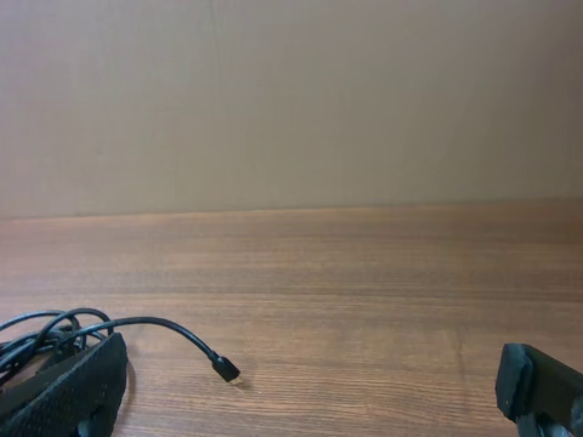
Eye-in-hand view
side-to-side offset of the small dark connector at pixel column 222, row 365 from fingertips left: 7.8 cm
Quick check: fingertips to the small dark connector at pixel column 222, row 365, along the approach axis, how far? around 16.9 cm
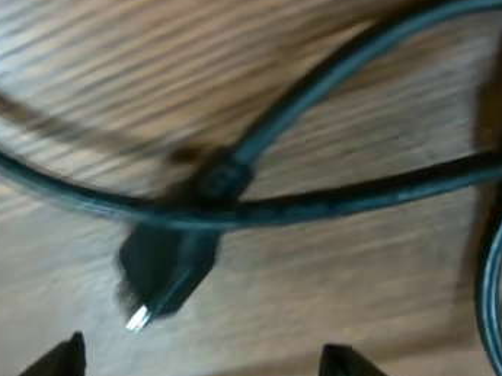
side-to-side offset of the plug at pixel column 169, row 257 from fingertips left: 0.9 cm
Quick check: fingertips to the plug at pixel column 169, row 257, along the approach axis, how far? around 2.7 cm
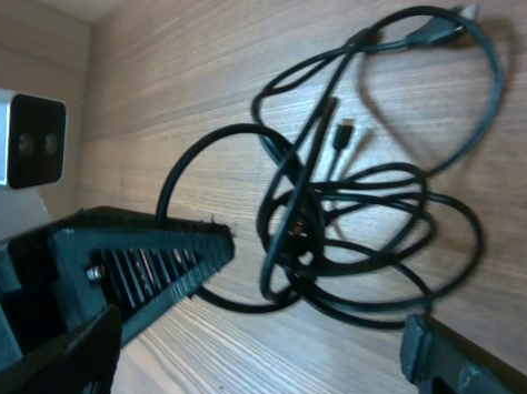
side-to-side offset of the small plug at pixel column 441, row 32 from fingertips right: 12.9 cm
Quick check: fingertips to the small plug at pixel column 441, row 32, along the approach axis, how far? around 22.3 cm
